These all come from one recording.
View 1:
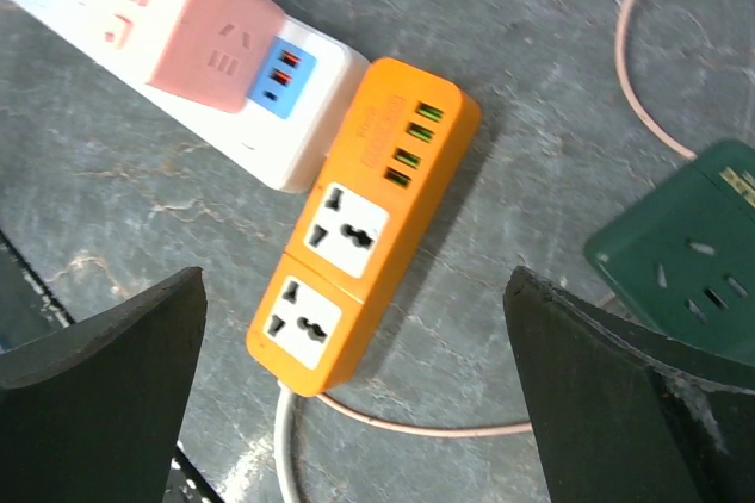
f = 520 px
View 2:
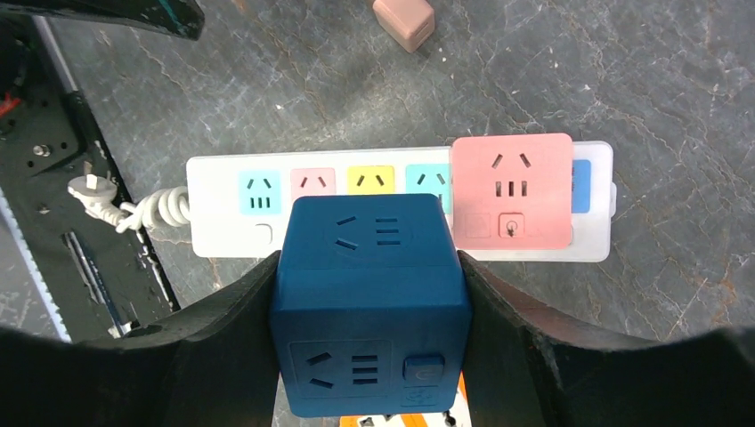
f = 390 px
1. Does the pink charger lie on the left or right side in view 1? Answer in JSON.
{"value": "left"}
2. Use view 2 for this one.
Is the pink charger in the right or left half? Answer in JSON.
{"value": "right"}
